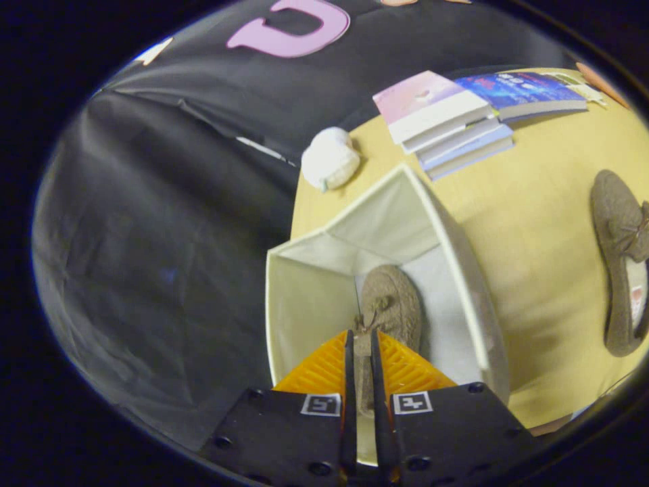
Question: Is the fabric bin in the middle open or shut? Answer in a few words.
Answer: Open at the top

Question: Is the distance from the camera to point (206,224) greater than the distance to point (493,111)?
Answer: yes

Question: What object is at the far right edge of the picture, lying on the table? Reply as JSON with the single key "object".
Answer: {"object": "brown shoe"}

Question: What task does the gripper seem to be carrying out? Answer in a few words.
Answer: Putting a shoe into a box

